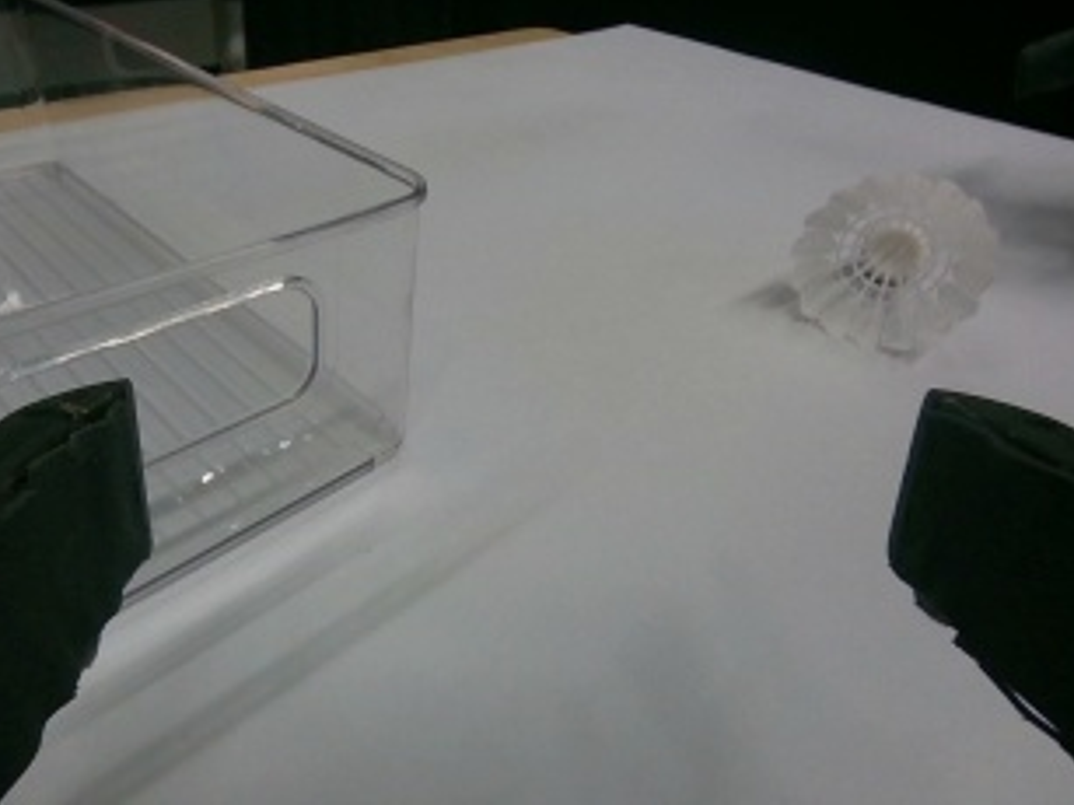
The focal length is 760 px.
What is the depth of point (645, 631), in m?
0.17
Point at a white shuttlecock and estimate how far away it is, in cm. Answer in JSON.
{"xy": [897, 243], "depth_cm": 27.4}
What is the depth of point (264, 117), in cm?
21.0
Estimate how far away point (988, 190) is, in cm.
42.8
